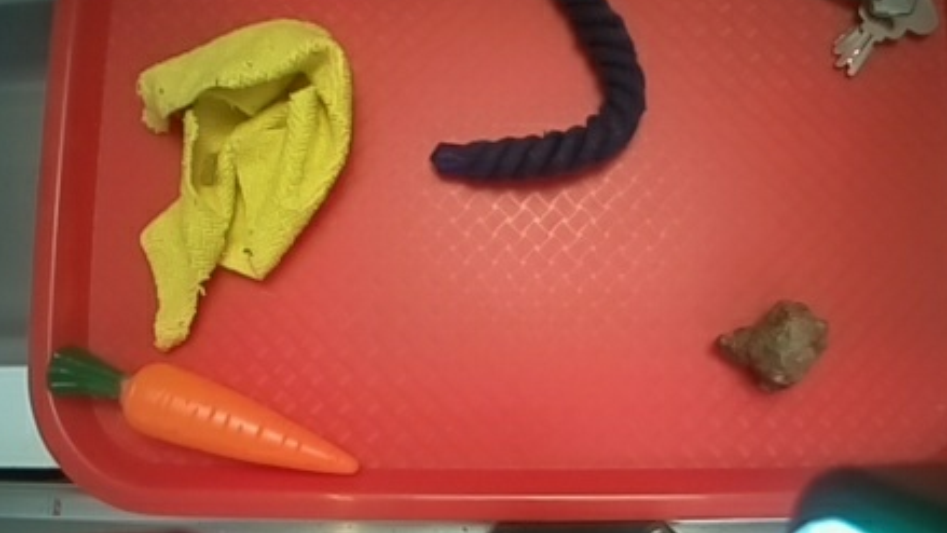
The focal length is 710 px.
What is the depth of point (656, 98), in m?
0.310
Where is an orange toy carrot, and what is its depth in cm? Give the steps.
Location: (216, 417)
Edge pixels: (53, 361), (352, 473)
Span in pixels = √((352 − 53)² + (473 − 361)²) = 319 px
True span ≈ 13.1 cm
Distance = focal length × true span ÷ span in pixels = 710 × 13.1 ÷ 319 = 29.2 cm
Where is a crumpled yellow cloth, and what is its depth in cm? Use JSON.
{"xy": [249, 162], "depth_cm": 29.7}
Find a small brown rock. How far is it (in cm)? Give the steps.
Location: (777, 342)
Edge pixels: (747, 375), (801, 305)
Span in pixels = √((801 − 747)² + (375 − 305)²) = 88 px
True span ≈ 3.6 cm
Distance = focal length × true span ÷ span in pixels = 710 × 3.6 ÷ 88 = 29.0 cm
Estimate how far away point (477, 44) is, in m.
0.312
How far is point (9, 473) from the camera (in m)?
0.295
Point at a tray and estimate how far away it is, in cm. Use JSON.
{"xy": [518, 313], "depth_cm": 30.0}
